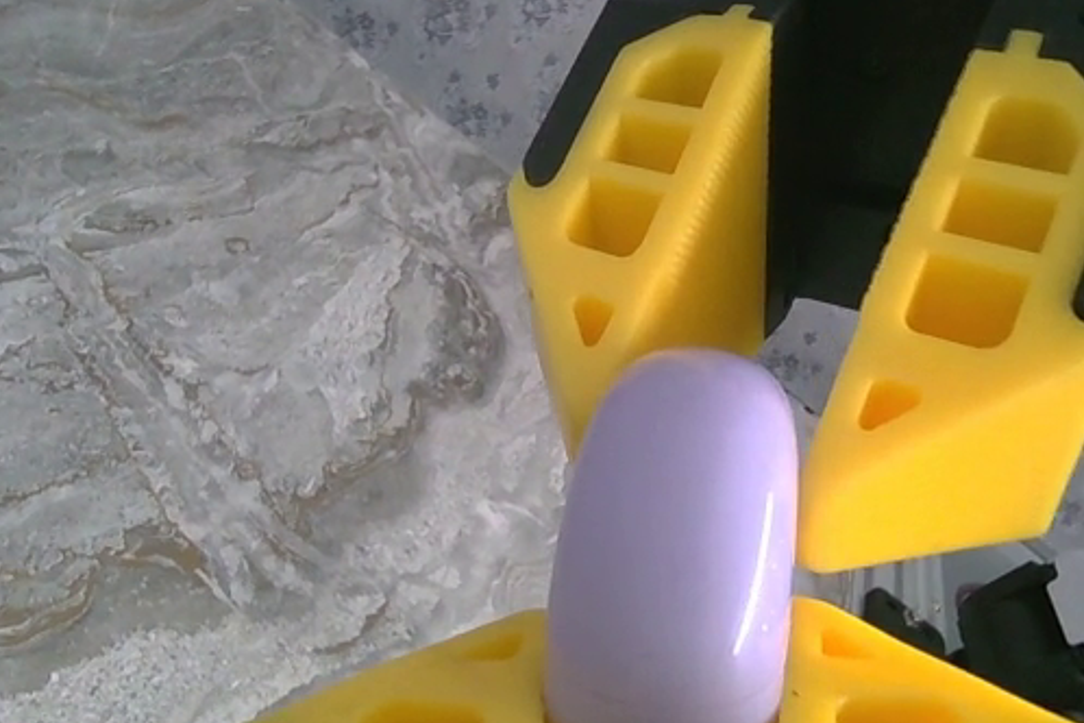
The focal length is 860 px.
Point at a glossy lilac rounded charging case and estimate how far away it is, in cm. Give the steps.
Pixel: (669, 578)
Edges: (550, 593), (791, 611)
Size in pixels = sqrt((791 - 550)**2 + (611 - 593)**2) = 242 px
Physical size ~ 1.9 cm
Depth = focal length * physical size / size in pixels = 860 * 1.9 / 242 = 6.8 cm
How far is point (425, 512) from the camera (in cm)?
41.9
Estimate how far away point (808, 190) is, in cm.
15.5
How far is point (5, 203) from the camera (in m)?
0.385
